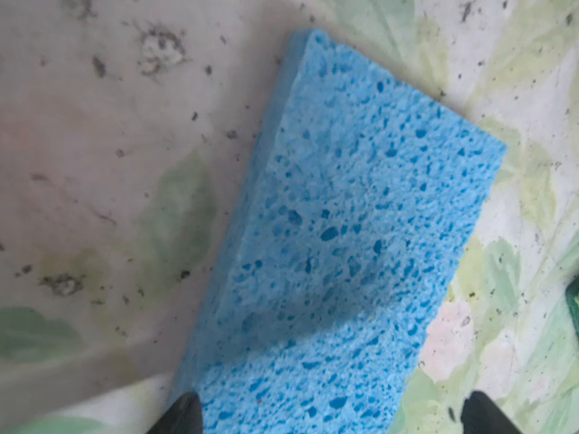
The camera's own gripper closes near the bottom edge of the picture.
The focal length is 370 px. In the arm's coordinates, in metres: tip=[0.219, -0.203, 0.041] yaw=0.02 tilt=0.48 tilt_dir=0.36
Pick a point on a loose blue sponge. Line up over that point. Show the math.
Loose blue sponge: pixel (334, 229)
Where the gripper would land: (304, 373)
Offset right in the picture ≈ 0.009 m
Offset up in the picture ≈ 0.042 m
Picture right, in the arm's axes = (cos(yaw), sin(yaw)) = (cos(0.02), sin(0.02)) = (1.000, 0.020)
Picture up, in the arm's axes = (-sin(yaw), cos(yaw)) = (-0.020, 1.000)
Move = offset right × picture right + offset up × picture up = 0.009 × (1.000, 0.020) + 0.042 × (-0.020, 1.000) = (0.008, 0.042) m
New position = tip + move = (0.219, -0.203) + (0.008, 0.042) = (0.227, -0.161) m
Distance to move = √(0.008² + 0.042²) = 0.043 m
Already lined up (within 0.02 m)? 0.043 ≥ 0.02, so no
